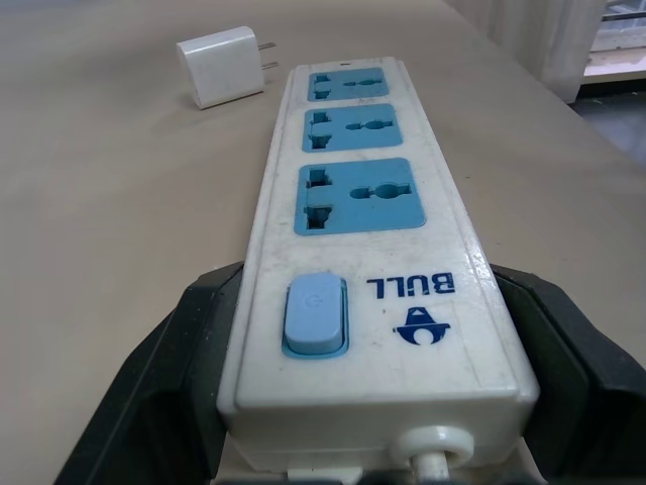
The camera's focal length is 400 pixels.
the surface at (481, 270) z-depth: 3 in
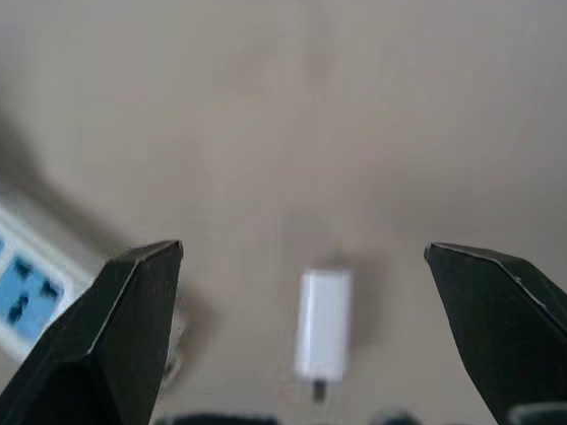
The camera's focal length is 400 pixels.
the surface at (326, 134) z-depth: 9 in
